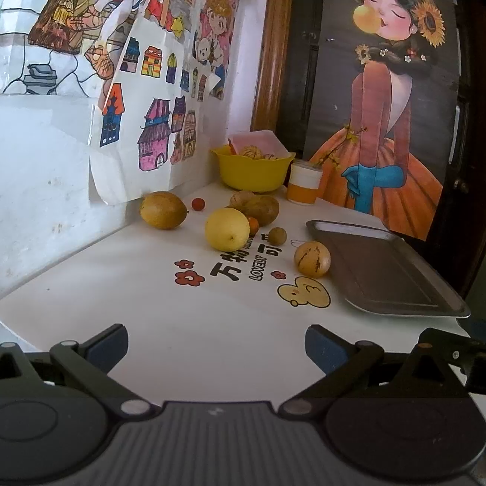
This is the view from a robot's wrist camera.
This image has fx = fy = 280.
required jaw opening for the round pale yellow fruit at (227, 227)	5.5 cm
the large yellow-brown oval fruit at (163, 209) aperture needed	6.4 cm
estimated depth of the bigger brownish fruit at (263, 208)	44.3 cm
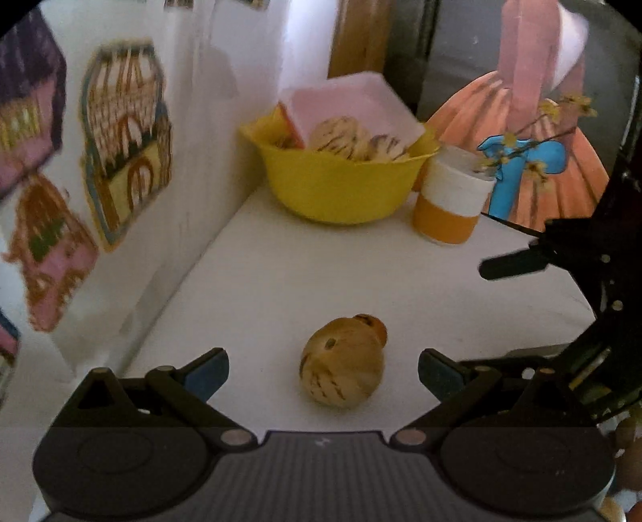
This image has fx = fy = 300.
required jaw opening for the large yellow fruit at (342, 359)	4.4 cm
estimated depth of the large yellow fruit at (342, 359)	14.6 cm
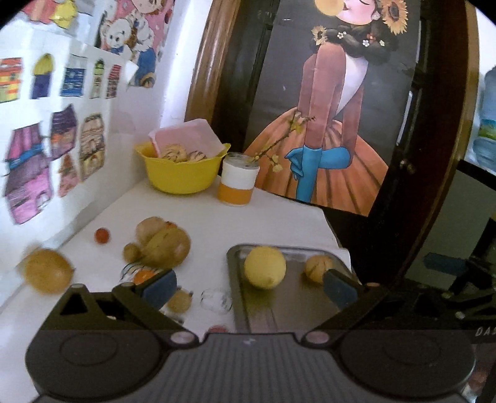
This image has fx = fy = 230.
estimated depth of the large yellow-brown oval fruit at (167, 249)	27.7 cm
